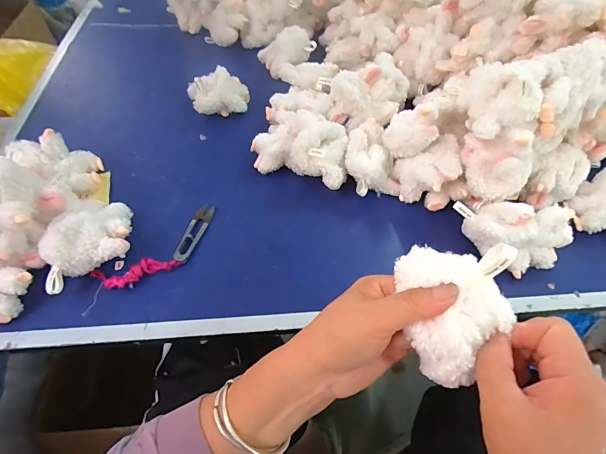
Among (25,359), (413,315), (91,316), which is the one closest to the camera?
(413,315)

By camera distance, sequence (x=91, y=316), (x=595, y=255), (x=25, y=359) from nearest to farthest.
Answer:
(x=91, y=316)
(x=595, y=255)
(x=25, y=359)

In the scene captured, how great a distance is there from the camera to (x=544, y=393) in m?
0.22

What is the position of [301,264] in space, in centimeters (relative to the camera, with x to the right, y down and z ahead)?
(-0.2, 5.2, 49.4)

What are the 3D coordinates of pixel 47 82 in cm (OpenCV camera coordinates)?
(-47.7, -27.0, 66.7)

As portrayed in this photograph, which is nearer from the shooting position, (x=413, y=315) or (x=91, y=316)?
(x=413, y=315)

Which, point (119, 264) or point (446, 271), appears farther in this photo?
point (119, 264)

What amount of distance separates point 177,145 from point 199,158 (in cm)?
5.3

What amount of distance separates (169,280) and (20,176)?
20.4 centimetres

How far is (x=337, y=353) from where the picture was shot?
0.826 ft

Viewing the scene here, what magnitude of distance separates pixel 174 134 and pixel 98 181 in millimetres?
151

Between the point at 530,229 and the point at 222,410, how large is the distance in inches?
15.89

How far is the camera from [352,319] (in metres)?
0.26

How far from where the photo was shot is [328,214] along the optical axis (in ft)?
1.76

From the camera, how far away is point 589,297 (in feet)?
1.46

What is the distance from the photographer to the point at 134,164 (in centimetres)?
57.1

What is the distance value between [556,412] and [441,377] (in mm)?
66

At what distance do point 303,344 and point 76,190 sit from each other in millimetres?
431

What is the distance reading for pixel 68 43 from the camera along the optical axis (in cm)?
75.8

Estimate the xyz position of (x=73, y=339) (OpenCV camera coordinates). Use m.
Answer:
(-0.256, 0.126, 0.399)

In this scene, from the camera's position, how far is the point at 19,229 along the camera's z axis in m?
0.40

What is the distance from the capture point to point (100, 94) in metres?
0.69

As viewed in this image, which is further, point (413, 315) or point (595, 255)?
point (595, 255)
